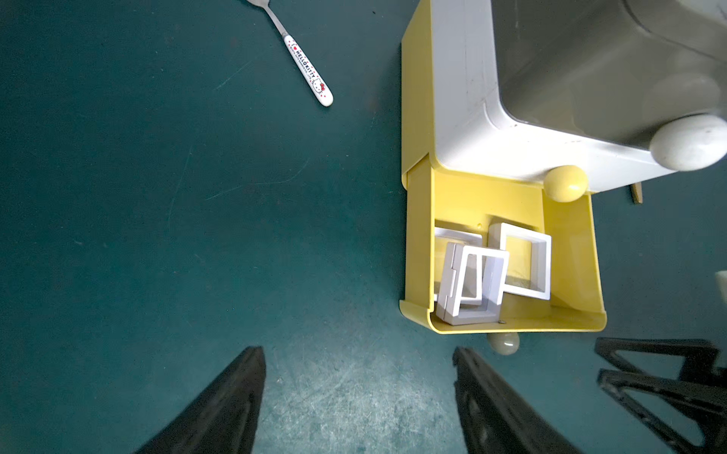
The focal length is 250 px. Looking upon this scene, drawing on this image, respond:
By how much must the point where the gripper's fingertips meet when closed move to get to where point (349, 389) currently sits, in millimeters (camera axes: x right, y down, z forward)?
(-10, 92, 135)

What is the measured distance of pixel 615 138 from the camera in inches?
6.41

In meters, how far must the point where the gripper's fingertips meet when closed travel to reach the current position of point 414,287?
0.151

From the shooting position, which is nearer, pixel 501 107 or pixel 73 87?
pixel 501 107

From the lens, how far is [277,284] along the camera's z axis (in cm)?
23.3

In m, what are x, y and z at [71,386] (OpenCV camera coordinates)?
(-0.214, 0.115, 0.188)

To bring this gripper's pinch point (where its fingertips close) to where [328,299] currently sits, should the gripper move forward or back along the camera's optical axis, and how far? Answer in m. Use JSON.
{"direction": "forward", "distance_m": 0.146}

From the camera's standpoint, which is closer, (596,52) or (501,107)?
(596,52)

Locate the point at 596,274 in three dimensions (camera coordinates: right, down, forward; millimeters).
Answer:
(239, 50, 257)

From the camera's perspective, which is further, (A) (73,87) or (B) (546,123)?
(A) (73,87)

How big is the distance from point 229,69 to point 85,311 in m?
0.235

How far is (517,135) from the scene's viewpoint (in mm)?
163

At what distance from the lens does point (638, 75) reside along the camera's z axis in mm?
115

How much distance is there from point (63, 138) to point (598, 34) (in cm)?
36.7

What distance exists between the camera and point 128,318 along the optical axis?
20.3 cm

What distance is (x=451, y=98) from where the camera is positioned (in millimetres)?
203

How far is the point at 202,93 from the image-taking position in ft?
0.817

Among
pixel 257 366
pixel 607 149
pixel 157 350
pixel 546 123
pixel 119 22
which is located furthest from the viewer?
pixel 119 22

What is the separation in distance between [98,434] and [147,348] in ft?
0.195

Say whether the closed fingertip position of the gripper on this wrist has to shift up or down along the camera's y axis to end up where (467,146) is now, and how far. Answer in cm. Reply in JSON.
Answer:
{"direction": "up", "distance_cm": 10.1}

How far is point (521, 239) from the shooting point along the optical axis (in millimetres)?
295

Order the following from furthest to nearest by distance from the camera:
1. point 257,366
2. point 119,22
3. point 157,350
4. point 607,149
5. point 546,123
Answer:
point 119,22
point 157,350
point 607,149
point 546,123
point 257,366

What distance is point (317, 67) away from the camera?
0.285 meters

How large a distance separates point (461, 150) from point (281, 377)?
22.9 cm

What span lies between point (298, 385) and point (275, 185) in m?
0.171

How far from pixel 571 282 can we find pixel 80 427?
45.1 centimetres

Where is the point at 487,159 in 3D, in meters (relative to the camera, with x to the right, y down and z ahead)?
(0.097, -0.044, 0.195)
